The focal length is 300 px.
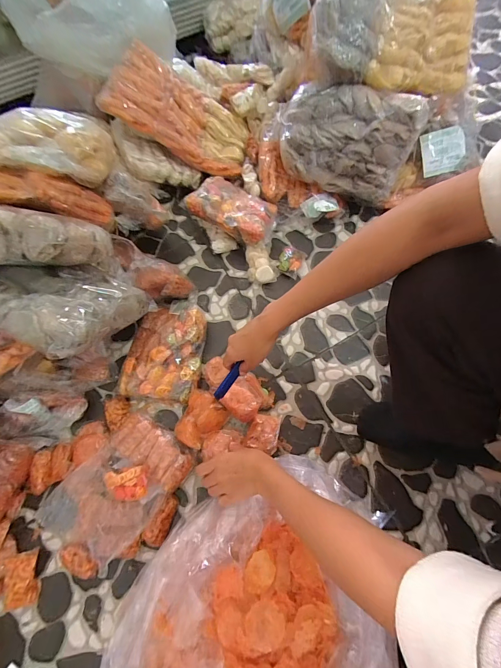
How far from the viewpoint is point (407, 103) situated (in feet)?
1.86

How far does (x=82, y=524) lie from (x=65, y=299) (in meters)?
0.35

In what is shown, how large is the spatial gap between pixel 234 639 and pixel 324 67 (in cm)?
90.0

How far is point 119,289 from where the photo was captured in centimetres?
52.7

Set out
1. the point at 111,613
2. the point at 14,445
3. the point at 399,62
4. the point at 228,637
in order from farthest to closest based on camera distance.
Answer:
the point at 399,62, the point at 14,445, the point at 111,613, the point at 228,637

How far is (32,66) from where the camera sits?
0.73m

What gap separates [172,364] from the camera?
57.1 centimetres

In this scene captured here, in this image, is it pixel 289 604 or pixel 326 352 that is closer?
pixel 289 604

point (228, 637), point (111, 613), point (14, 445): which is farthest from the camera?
point (14, 445)

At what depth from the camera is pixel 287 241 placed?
0.71 metres

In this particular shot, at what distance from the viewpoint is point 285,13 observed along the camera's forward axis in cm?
65.9

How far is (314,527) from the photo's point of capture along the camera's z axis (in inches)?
11.08

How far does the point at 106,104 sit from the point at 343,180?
52.8cm

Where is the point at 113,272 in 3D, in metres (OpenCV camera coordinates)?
(-0.252, -0.113, 0.556)

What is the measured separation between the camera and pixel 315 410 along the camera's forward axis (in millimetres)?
574

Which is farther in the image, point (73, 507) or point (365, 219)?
point (365, 219)

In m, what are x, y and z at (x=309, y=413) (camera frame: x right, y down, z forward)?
(0.112, 0.151, 0.573)

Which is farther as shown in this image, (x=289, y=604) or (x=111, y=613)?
(x=111, y=613)

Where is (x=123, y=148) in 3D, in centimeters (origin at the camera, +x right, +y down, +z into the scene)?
(-28.8, -42.2, 68.7)

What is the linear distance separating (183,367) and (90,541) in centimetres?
30.0

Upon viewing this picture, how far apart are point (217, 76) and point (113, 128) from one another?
0.954ft

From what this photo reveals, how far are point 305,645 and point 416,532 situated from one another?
0.24 m

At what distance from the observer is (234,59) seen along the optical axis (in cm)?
86.0
